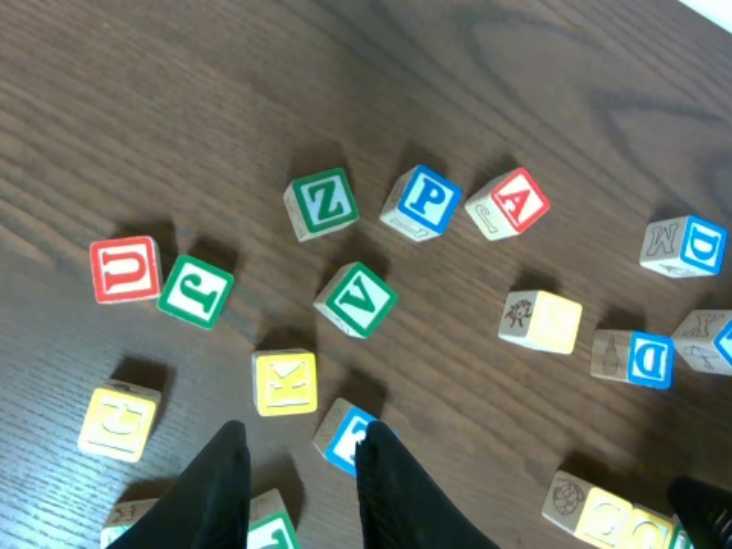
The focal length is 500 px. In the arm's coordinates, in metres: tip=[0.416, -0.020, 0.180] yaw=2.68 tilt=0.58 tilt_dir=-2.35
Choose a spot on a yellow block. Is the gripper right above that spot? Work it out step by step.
Yellow block: pixel (284, 372)
Going straight down, the gripper lands at: (229, 365)
Error right in the image ≈ 0.026 m
Error up in the image ≈ -0.001 m
Image right, in the arm's axes = (cos(yaw), sin(yaw)) = (cos(2.68), sin(2.68)) = (-0.895, 0.445)
Image up, in the arm's axes = (-sin(yaw), cos(yaw)) = (-0.445, -0.895)
Move = error right · image right + error up · image up = 0.026 · (-0.895, 0.445) + (-0.001) · (-0.445, -0.895) = (-0.023, 0.012) m
Target = tip + move = (0.416, -0.020) + (-0.023, 0.012) = (0.393, -0.008) m
Length of the move = √((-0.023)² + 0.012²) = 0.026 m
Lined up (within 0.02 m)? 0.026 ≥ 0.02, so no
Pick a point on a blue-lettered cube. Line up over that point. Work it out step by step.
Blue-lettered cube: pixel (683, 246)
Going straight down, the gripper lands at: (229, 365)
Error right in the image ≈ 0.271 m
Error up in the image ≈ 0.072 m
Image right, in the arm's axes = (cos(yaw), sin(yaw)) = (cos(2.68), sin(2.68)) = (-0.895, 0.445)
Image up, in the arm's axes = (-sin(yaw), cos(yaw)) = (-0.445, -0.895)
Move = error right · image right + error up · image up = 0.271 · (-0.895, 0.445) + 0.072 · (-0.445, -0.895) = (-0.275, 0.056) m
Target = tip + move = (0.416, -0.020) + (-0.275, 0.056) = (0.141, 0.036) m
Length of the move = √((-0.275)² + 0.056²) = 0.281 m
Lined up to begin with (within 0.02 m)? 0.281 ≥ 0.02, so no
